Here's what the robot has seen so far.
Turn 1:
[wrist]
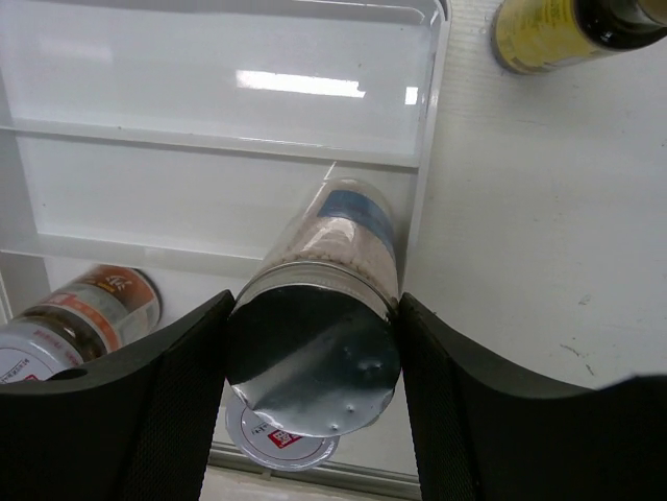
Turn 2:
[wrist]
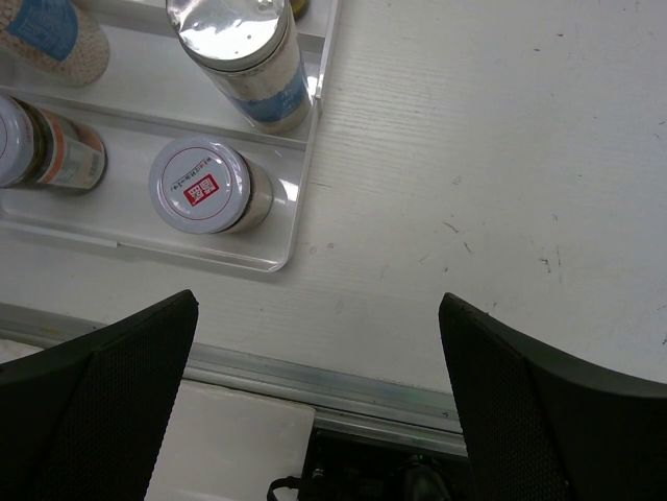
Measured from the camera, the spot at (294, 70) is 242mm away.
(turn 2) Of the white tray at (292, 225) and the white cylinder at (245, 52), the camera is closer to the white cylinder.
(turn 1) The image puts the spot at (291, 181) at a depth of 258mm.
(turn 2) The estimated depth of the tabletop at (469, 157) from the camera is 341mm.
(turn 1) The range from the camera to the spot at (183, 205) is 273mm.
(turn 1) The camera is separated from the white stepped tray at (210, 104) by 246mm.
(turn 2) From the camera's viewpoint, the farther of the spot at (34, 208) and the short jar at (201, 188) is the spot at (34, 208).
